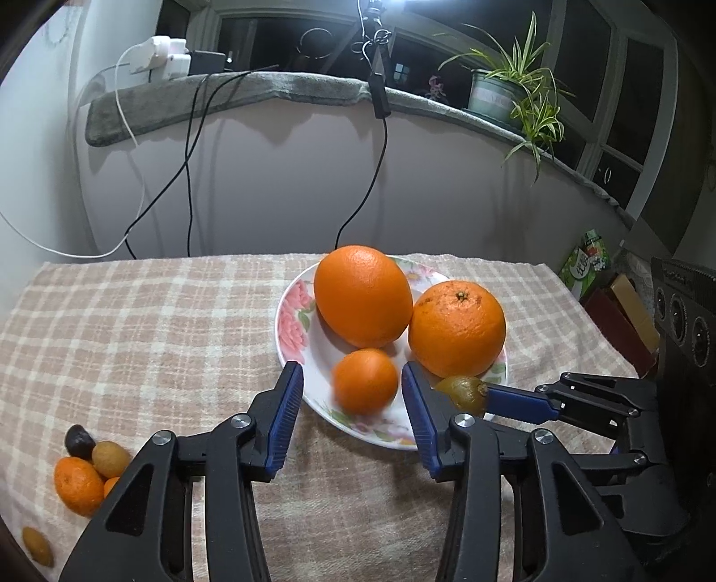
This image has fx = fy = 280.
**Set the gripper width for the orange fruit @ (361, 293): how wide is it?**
roughly 6.3 cm

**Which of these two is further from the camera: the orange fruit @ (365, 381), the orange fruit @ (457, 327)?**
The orange fruit @ (457, 327) is more distant.

